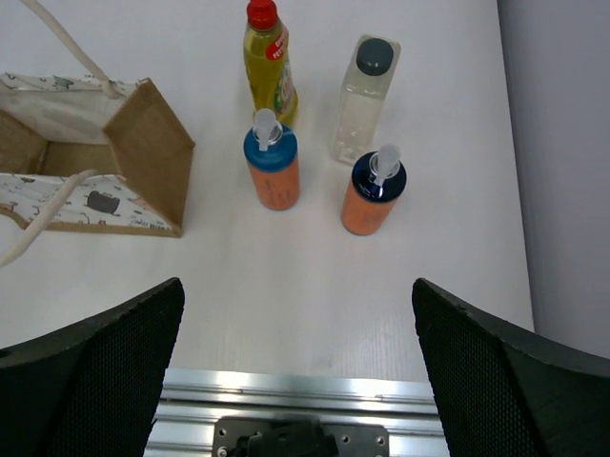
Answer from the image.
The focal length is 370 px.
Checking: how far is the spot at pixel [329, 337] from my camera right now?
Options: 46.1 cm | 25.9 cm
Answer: 46.1 cm
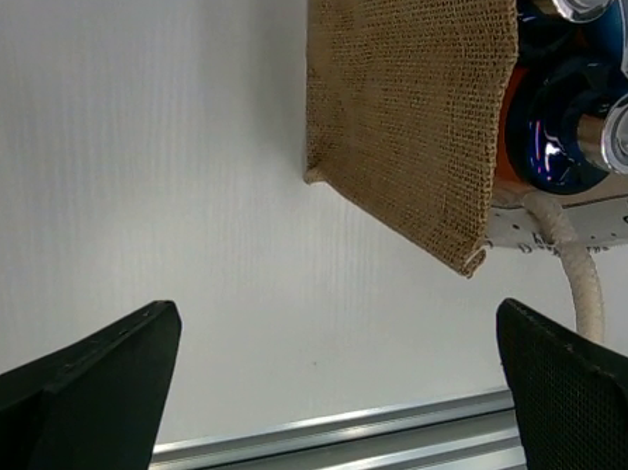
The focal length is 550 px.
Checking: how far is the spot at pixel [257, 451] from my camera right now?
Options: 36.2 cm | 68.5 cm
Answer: 36.2 cm
